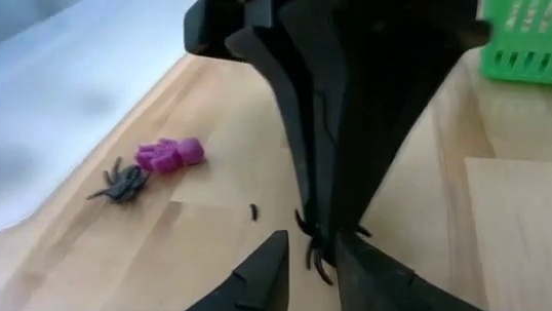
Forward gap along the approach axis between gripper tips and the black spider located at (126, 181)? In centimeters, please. 5.8 centimeters
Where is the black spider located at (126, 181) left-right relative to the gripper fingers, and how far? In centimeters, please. left 8.8 centimeters
